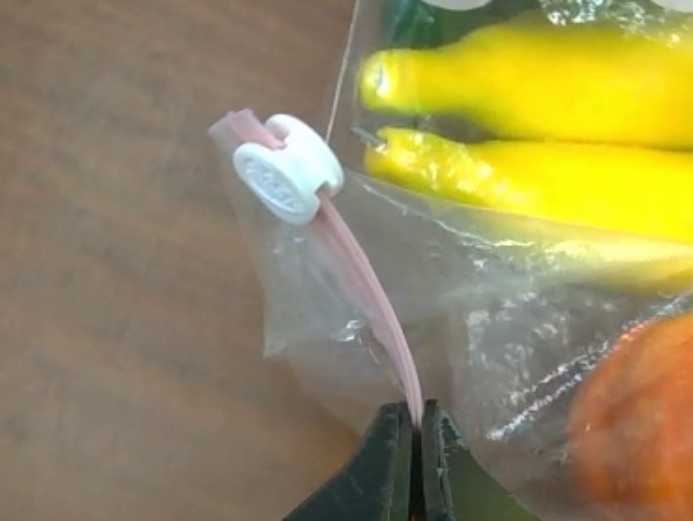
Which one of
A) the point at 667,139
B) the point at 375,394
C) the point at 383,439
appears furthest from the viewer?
the point at 375,394

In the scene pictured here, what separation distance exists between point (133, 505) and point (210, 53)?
123 millimetres

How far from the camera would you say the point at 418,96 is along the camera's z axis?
181 millimetres

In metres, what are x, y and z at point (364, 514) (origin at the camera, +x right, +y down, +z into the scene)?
(0.002, 0.031, 0.087)

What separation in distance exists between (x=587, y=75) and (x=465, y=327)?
6.5cm

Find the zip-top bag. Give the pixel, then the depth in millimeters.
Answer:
(523,302), 177 millimeters

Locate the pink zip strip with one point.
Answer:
(373,293)

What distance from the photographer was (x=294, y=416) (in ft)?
0.65

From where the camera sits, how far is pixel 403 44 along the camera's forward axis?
18.5 centimetres

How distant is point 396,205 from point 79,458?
10.8 cm

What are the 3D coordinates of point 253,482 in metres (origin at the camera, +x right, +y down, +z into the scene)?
(-0.025, 0.060, 0.198)

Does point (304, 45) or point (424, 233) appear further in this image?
point (304, 45)

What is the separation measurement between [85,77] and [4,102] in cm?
2.2

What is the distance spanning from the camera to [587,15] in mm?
168

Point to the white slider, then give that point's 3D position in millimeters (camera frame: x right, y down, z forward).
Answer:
[283,171], at (-10, -14, 125)

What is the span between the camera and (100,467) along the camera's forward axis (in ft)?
0.66

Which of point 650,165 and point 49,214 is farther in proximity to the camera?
point 49,214

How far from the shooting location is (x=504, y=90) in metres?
0.17

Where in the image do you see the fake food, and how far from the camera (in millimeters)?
(692, 218), 162 millimeters

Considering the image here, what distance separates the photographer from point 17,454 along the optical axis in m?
0.20

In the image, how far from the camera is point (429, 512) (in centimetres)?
8.8
